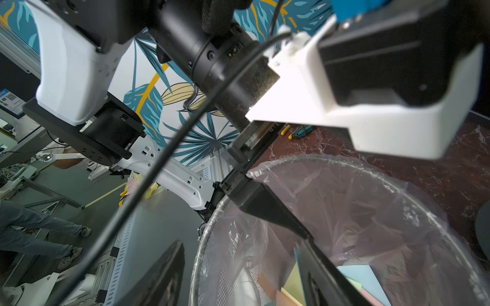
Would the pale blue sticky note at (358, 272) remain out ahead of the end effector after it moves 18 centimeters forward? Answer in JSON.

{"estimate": false}

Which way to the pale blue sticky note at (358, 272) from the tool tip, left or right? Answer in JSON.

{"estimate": "right"}

